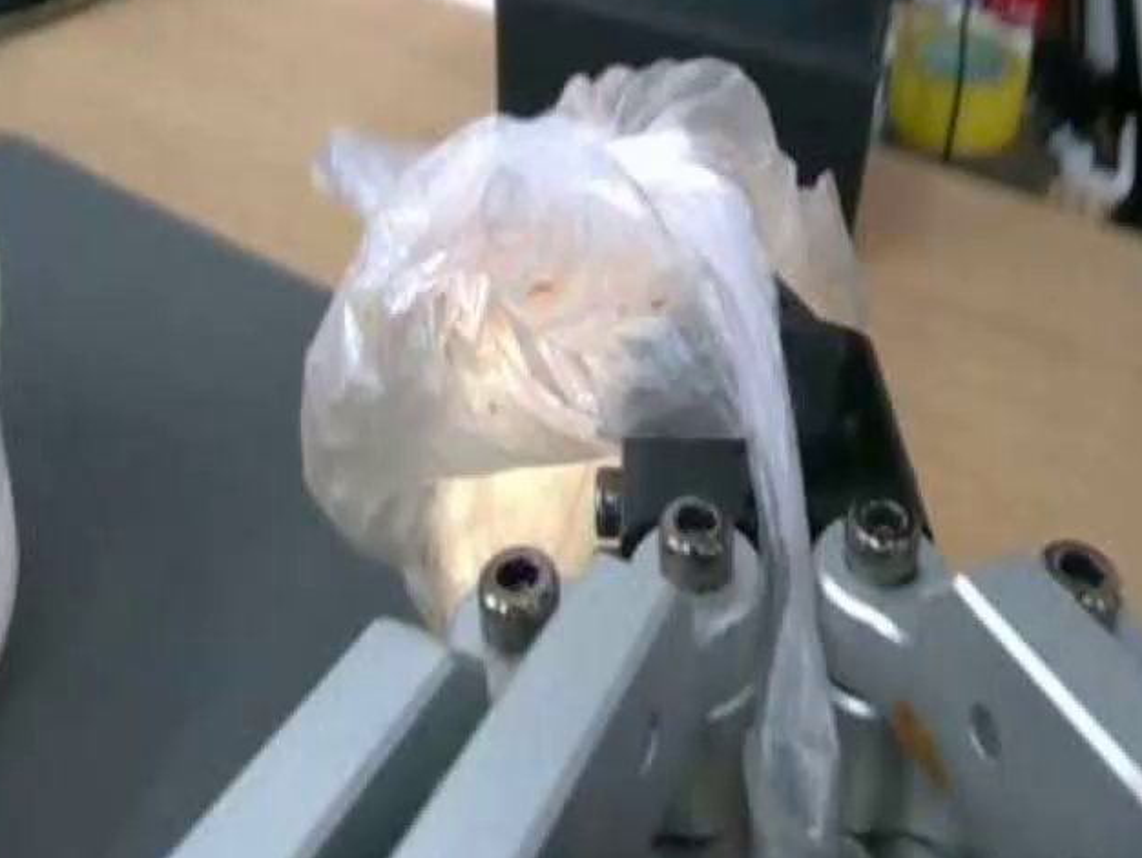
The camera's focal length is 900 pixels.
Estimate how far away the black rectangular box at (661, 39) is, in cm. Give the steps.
True size ≈ 19.6 cm
Edge pixels: (496, 0), (878, 92)
Size in pixels = √((878 - 496)² + (92 - 0)²) = 393 px
Distance from the camera = focal length · true size / size in pixels = 900 · 19.6 / 393 = 44.9 cm
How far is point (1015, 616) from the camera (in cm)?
8.1
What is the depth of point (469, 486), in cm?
13.6
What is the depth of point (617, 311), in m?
0.124
